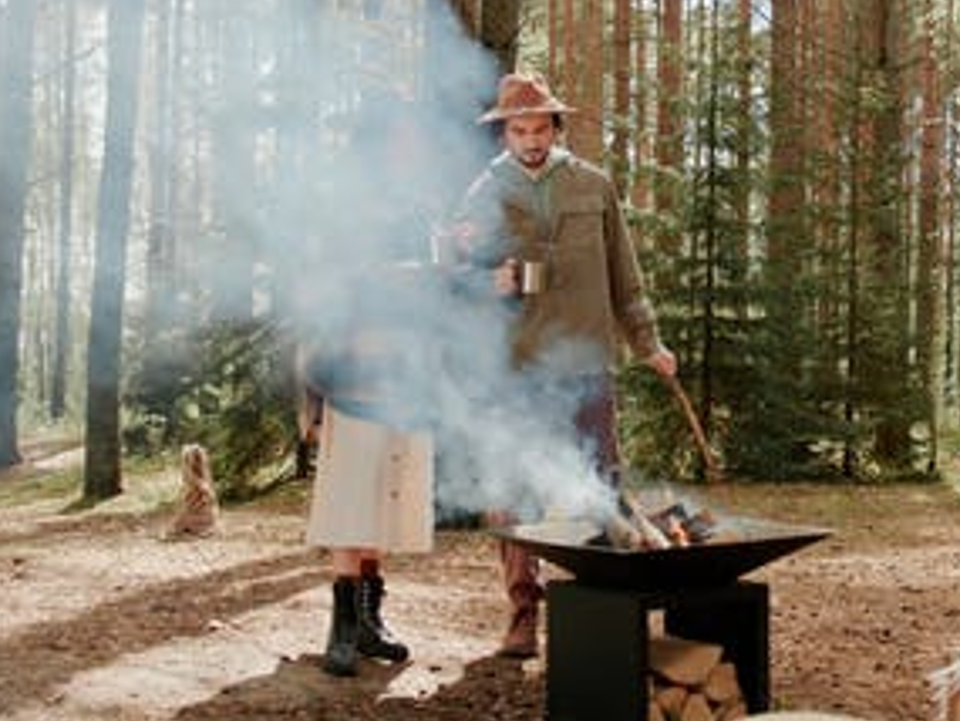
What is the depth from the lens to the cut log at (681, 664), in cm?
438.7
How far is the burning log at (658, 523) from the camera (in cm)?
452.0
